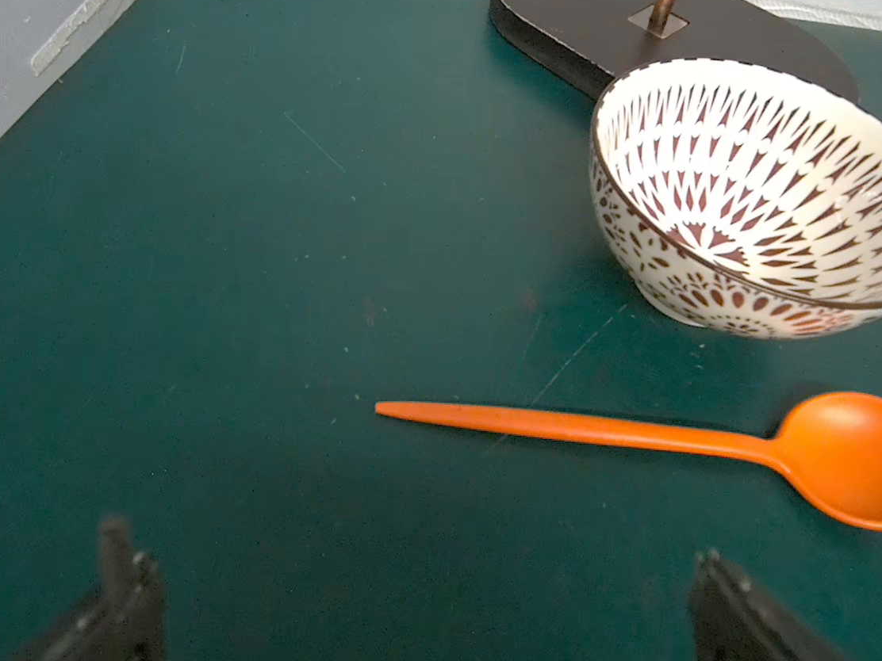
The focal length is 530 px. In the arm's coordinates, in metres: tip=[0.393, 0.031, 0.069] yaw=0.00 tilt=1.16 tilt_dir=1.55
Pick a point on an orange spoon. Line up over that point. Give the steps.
Orange spoon: at (858, 452)
Spot straight below the gripper: (419, 641)
Offset right in the picture ≈ 0.135 m
Offset up in the picture ≈ 0.046 m
Picture right, in the arm's axes = (cos(yaw), sin(yaw)) = (cos(0.00), sin(0.00)) = (1.000, 0.000)
Picture up, in the arm's axes = (-sin(yaw), cos(yaw)) = (0.000, 1.000)
Move = offset right · picture right + offset up · picture up = 0.135 · (1.000, 0.000) + 0.046 · (0.000, 1.000) = (0.135, 0.046) m
Goal = tip + move = (0.393, 0.031) + (0.135, 0.046) = (0.528, 0.077) m
Length of the move = √(0.135² + 0.046²) = 0.143 m
Lined up before the move (within 0.02 m)? 0.143 ≥ 0.02, so no
